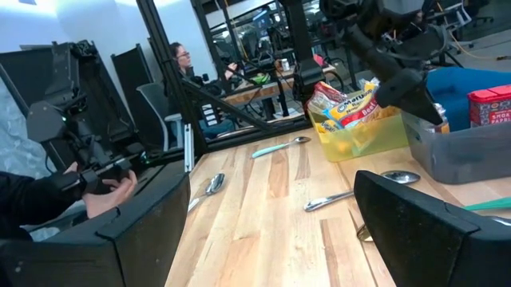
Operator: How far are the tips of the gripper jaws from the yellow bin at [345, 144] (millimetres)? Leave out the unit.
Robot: 424
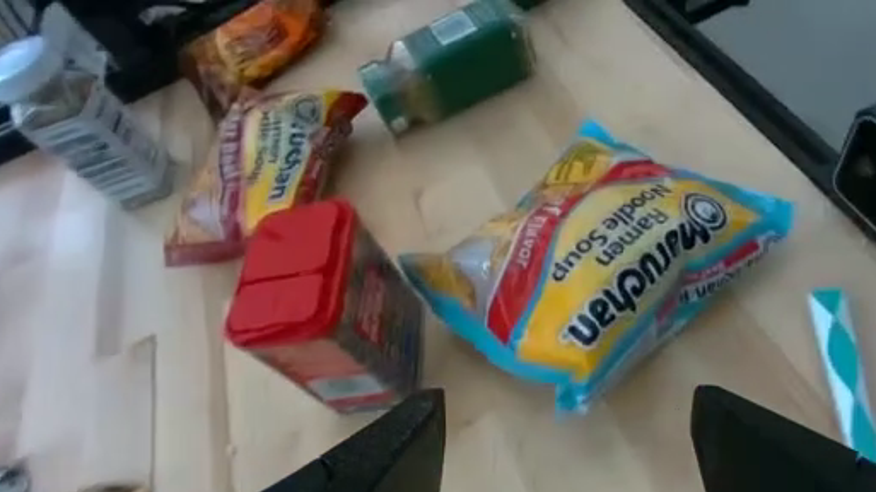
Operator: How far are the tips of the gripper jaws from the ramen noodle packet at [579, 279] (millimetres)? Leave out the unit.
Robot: 103
